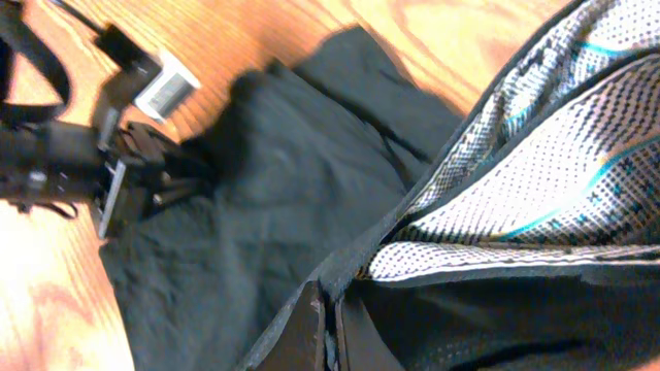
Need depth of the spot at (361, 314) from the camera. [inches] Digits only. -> 2.9
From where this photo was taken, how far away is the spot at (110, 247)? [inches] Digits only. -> 13.5
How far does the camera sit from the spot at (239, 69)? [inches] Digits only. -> 14.1
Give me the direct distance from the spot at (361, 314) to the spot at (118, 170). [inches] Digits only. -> 8.0
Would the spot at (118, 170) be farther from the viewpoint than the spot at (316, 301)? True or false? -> True
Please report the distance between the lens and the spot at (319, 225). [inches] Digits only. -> 11.3
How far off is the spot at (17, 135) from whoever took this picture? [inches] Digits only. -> 7.7
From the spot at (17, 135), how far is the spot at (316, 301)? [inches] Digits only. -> 8.7
